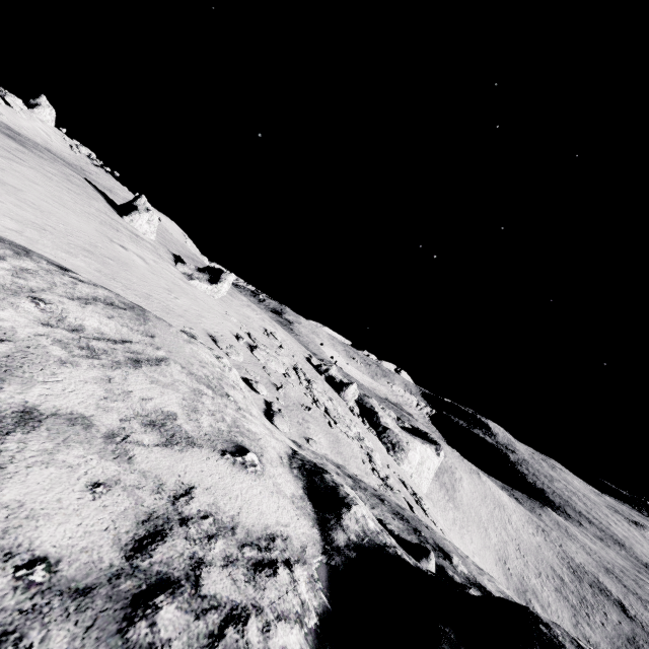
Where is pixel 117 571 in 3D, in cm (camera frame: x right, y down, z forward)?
(-225, 268, 352)

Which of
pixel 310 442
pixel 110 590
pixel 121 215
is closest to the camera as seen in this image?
pixel 110 590

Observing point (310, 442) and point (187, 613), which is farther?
point (310, 442)

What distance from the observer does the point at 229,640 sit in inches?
135

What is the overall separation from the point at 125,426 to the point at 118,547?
83.6 inches

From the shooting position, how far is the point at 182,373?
822 cm

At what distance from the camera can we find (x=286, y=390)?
20.3 metres

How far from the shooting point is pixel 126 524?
3988mm

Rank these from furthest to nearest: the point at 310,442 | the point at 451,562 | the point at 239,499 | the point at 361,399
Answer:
the point at 361,399 > the point at 310,442 > the point at 451,562 > the point at 239,499

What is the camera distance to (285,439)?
11312 millimetres

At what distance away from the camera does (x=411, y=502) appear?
26.5 m

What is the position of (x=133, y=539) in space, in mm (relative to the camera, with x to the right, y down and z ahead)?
(-2285, 2576, 3879)

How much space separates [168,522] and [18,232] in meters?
11.1

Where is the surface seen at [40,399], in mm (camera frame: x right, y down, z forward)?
(-4256, 1115, 4855)

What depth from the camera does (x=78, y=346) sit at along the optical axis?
6574 millimetres

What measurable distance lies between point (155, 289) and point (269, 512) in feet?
44.2

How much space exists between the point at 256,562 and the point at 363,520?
11.8ft

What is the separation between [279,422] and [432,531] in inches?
304

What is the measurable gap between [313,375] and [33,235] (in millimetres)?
26931

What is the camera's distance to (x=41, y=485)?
3807 mm

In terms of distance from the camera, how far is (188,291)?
2023 cm

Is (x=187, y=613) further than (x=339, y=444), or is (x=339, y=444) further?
(x=339, y=444)

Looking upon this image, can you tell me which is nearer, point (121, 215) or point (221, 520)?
point (221, 520)
